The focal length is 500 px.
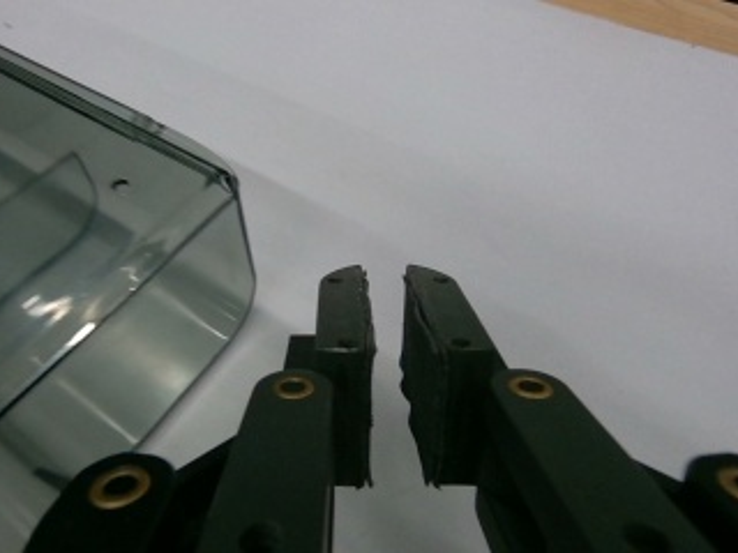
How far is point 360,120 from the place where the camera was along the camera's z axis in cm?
18.3

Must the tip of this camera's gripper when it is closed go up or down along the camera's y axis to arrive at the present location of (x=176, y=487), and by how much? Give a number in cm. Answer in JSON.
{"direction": "down", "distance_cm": 1.8}

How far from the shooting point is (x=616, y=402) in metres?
0.12

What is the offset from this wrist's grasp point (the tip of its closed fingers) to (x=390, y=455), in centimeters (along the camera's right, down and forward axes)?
(0.3, 3.4, 0.2)

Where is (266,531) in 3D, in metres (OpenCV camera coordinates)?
(-0.010, 0.024, 0.047)

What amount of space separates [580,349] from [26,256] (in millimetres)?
158

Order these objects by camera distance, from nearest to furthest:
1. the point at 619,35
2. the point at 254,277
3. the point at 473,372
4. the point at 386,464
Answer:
1. the point at 473,372
2. the point at 386,464
3. the point at 254,277
4. the point at 619,35

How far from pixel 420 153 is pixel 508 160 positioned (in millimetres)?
30

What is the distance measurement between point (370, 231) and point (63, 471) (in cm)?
10.0

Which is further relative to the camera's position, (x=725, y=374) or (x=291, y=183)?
(x=291, y=183)

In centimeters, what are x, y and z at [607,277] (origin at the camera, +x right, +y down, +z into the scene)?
(6.7, 0.0, 14.6)

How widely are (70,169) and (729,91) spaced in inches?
9.62

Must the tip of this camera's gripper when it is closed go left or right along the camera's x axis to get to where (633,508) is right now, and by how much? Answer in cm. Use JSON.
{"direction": "right", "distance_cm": 2.3}

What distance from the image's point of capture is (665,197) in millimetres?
165

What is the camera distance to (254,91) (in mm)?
191

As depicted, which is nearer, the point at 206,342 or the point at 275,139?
the point at 206,342

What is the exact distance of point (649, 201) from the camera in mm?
163

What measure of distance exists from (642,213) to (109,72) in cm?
20.3

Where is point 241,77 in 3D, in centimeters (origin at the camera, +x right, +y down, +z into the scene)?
(-5.1, -7.9, 19.6)

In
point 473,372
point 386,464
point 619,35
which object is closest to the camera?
point 473,372

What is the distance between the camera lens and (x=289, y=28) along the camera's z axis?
0.713 feet

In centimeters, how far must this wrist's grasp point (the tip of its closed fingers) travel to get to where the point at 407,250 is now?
4.0

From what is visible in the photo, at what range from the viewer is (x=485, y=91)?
7.67 inches

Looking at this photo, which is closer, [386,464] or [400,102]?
[386,464]

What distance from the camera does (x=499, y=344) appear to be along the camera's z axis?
13.2cm

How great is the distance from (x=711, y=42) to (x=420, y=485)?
258mm

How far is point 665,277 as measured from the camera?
5.76 inches
